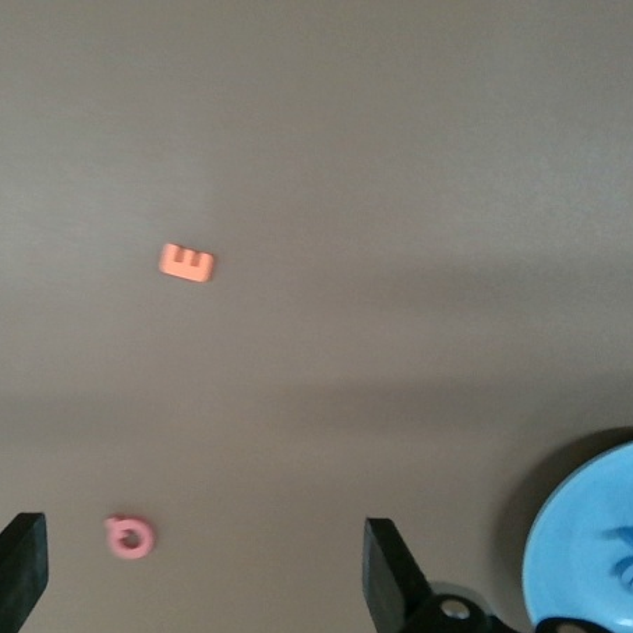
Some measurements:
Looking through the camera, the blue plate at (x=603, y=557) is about 38.1 cm away.
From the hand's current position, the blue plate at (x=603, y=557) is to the right.
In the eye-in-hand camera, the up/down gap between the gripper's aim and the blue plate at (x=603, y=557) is 11.0 cm down.
